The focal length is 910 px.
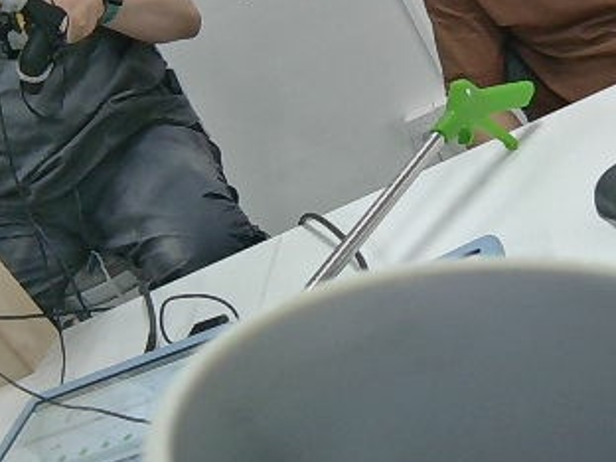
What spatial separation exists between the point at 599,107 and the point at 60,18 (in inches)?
26.94

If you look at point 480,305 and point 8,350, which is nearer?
point 480,305

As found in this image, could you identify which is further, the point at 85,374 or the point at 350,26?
the point at 350,26

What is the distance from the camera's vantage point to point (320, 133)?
8.101 ft

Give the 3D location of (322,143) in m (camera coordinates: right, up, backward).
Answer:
(0.041, 0.238, -2.482)

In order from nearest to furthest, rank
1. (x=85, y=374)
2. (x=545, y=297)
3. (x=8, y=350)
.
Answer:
1. (x=545, y=297)
2. (x=85, y=374)
3. (x=8, y=350)

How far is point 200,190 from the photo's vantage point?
138.4cm

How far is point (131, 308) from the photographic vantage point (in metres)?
1.287

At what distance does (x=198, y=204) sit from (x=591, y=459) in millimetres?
1239

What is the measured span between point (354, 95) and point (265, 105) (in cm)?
23.6

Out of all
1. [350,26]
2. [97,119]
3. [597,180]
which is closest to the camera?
[597,180]

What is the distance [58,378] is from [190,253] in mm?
237

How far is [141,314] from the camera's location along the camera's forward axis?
1.245 m

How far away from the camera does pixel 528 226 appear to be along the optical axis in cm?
91.0

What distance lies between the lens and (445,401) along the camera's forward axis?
0.463 ft

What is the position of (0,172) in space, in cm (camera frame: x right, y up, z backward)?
(-50.3, 9.7, -158.8)

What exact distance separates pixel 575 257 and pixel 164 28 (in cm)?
100.9

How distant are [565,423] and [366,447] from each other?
0.102 feet

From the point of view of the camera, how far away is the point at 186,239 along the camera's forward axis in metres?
1.321

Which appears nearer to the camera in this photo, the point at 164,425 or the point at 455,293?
the point at 164,425

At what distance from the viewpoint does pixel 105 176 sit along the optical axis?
1.538 meters

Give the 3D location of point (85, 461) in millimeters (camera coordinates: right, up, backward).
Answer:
(-214, -224, -933)

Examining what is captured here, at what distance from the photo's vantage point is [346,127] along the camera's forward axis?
245.5 centimetres
